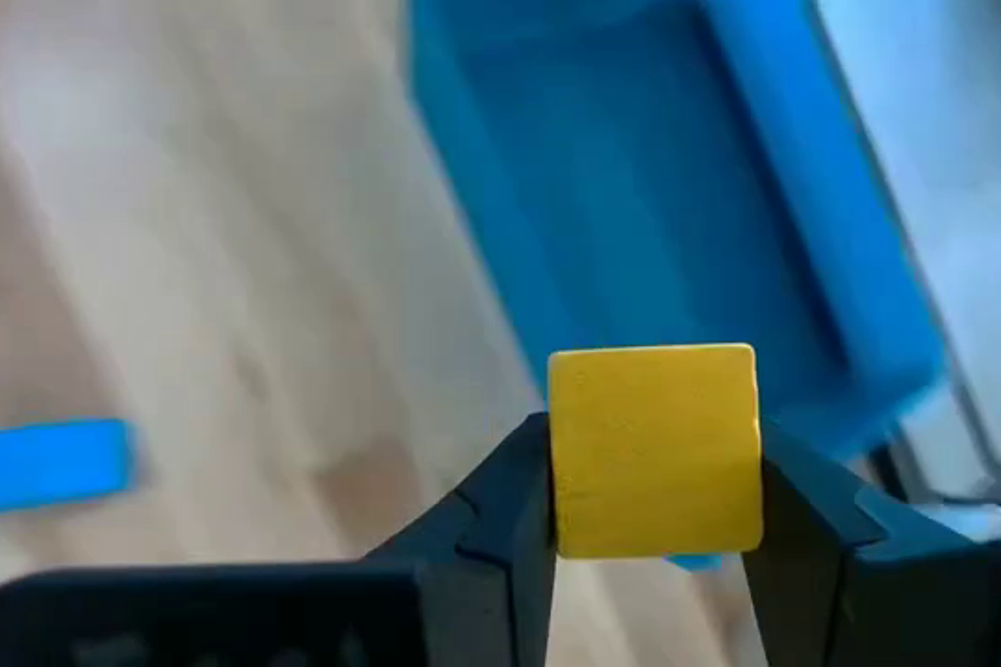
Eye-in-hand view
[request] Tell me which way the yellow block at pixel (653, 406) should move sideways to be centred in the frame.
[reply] left
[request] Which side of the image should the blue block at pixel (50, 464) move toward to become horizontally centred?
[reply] right
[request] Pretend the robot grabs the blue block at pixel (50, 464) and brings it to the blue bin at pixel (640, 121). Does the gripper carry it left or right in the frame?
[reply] right
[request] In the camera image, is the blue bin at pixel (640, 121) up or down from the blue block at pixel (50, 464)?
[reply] up
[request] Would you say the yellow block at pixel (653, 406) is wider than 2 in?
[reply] No.
